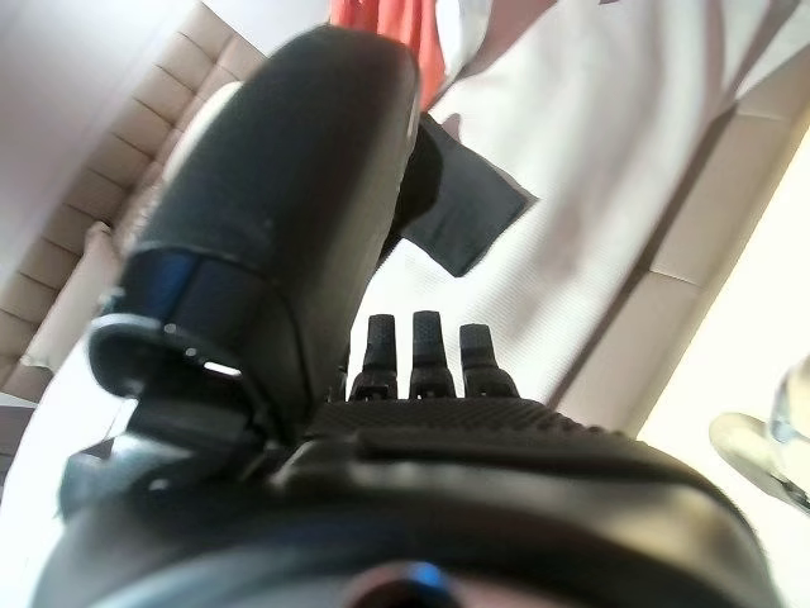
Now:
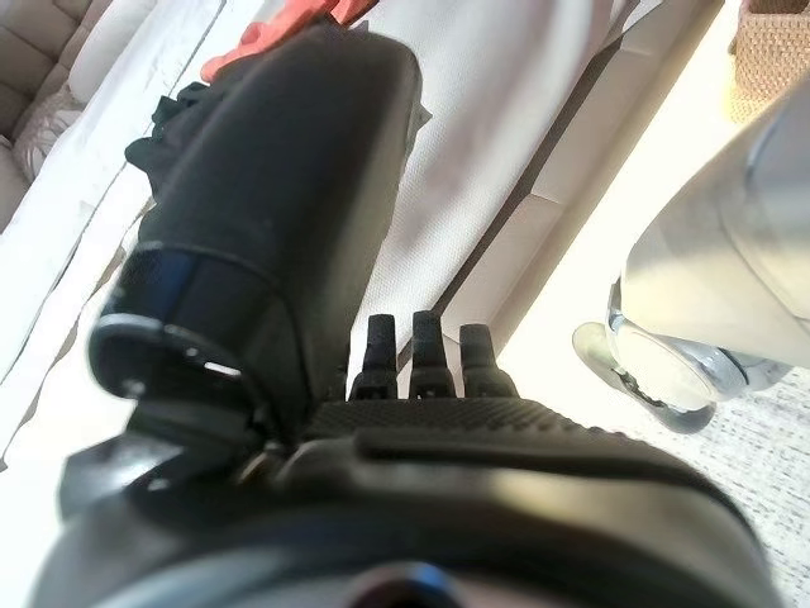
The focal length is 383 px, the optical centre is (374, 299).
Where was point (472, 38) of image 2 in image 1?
[576, 119]
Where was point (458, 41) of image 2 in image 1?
[561, 123]
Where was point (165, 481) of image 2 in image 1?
on the gripper
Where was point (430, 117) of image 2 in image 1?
[536, 199]
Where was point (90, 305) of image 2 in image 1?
hidden
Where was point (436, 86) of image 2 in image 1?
[540, 169]
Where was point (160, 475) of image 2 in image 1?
on the gripper
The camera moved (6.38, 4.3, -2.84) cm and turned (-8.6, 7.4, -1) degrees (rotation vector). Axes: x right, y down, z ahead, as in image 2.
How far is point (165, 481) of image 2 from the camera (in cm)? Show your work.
Match in image 1: it moves with the camera, so can't triangulate
Depth ≈ 4.8 cm
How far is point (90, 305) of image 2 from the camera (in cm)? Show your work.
Match in image 1: hidden, so can't triangulate
Depth ≈ 68.4 cm
